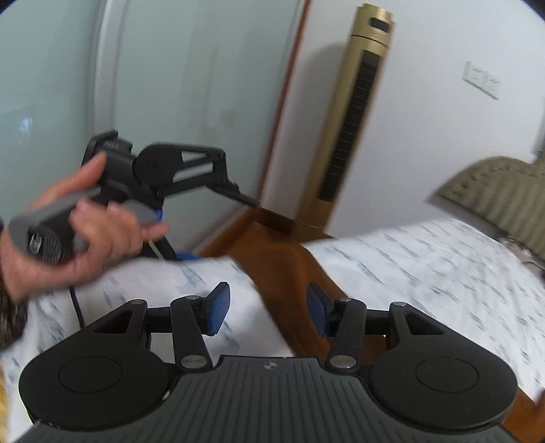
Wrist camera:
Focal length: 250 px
Between the spot at x=316, y=274 and the spot at x=257, y=342, the lens is nearest to the spot at x=257, y=342.
Looking at the spot at x=247, y=316 and the spot at x=236, y=94, the one further back is the spot at x=236, y=94.
In terms of distance to the camera, between the spot at x=336, y=166 and the spot at x=382, y=210 the larger belongs to the spot at x=382, y=210.
The distance separating the spot at x=316, y=274 and the spot at x=247, y=316 is roughly 10 cm.
Taking depth into account, the spot at x=382, y=210 and the spot at x=257, y=342 are 100 cm apart.
The camera sees the spot at x=76, y=246 at a depth of 15 cm.
